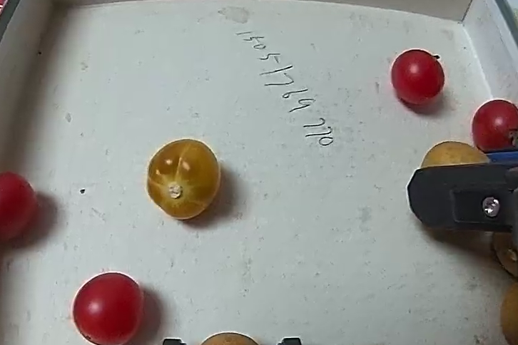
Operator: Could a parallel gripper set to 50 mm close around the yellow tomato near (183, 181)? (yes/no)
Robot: Yes
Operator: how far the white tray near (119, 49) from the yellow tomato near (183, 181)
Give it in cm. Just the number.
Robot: 8.3
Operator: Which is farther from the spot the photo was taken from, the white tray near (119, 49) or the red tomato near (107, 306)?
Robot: white tray
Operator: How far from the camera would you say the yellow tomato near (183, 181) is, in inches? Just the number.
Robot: 5.0
